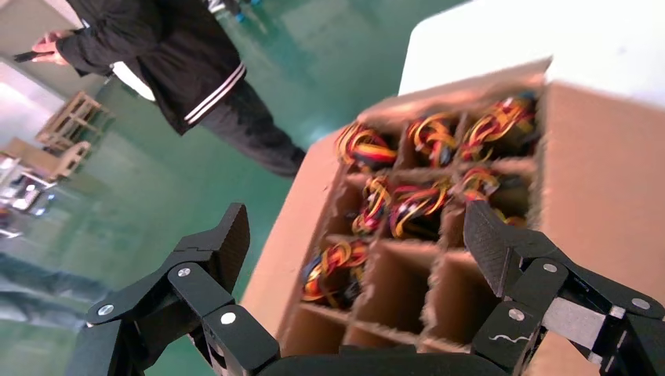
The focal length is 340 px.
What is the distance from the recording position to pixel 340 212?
47.8cm

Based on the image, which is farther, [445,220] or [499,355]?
[445,220]

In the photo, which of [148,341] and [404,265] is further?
[404,265]

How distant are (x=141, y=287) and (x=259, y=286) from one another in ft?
1.312

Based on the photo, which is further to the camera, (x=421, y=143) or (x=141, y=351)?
(x=421, y=143)

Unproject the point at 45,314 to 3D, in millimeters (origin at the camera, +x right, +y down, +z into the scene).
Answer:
(-1791, 764, 2102)

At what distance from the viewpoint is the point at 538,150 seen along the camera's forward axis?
13.67 inches

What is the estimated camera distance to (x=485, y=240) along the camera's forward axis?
0.135m

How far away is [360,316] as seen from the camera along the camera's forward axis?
0.368 meters

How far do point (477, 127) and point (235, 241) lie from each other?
1.098 ft

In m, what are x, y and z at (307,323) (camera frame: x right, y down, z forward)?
(-0.031, 0.162, 0.418)

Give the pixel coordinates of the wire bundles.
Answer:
[415, 207]

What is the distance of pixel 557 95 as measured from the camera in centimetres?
36.2

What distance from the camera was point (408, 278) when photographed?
0.454 metres

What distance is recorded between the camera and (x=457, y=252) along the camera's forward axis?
1.122 ft

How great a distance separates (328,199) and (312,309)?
147 mm

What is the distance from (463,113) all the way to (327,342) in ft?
1.122

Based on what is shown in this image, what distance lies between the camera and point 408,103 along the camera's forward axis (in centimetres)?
48.7
